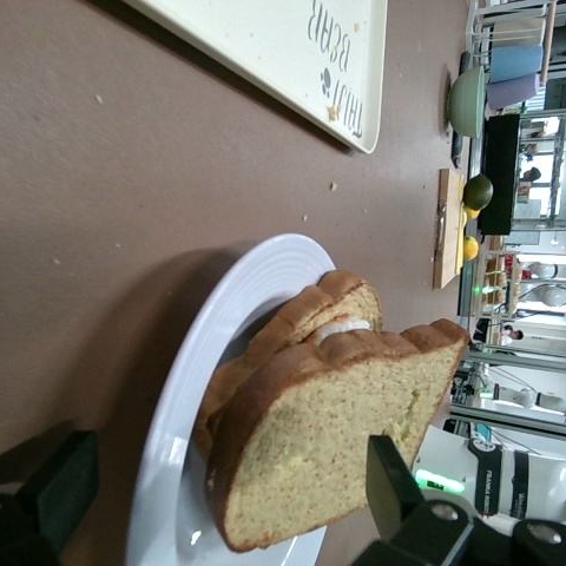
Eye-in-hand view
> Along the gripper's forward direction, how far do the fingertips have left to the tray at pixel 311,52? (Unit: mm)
155 millimeters
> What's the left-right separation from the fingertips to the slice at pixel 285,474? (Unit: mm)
21 millimeters right
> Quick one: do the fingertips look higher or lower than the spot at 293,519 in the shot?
higher
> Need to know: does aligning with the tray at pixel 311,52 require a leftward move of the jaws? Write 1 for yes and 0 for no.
0
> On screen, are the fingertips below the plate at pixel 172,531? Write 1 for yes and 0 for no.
0
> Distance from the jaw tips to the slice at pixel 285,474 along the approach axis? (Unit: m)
0.035 meters
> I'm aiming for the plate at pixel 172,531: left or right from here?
left
